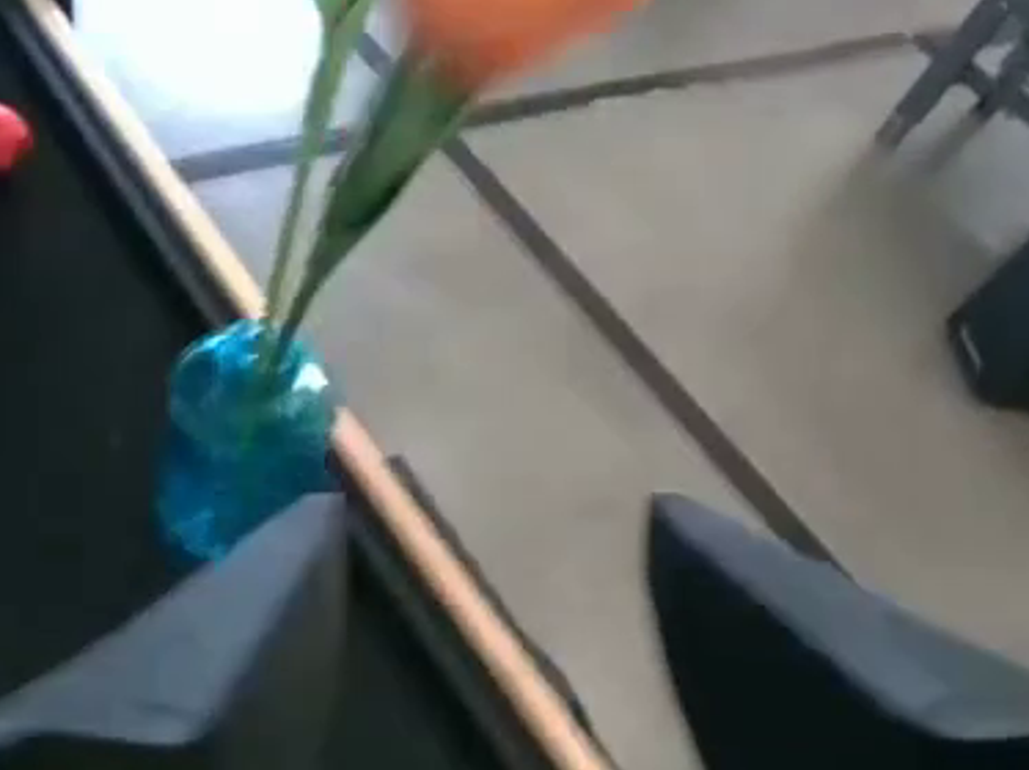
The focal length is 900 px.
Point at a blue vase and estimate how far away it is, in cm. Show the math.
Location: (248, 441)
Edges: (168, 440), (325, 446)
Apparent size = sqrt((325 - 168)**2 + (446 - 440)**2) = 157 px
Actual size ~ 5.8 cm
Distance = focal length * actual size / apparent size = 900 * 5.8 / 157 = 33.2 cm
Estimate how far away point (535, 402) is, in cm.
160.5
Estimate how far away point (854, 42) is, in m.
2.866
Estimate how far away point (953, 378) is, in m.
1.977
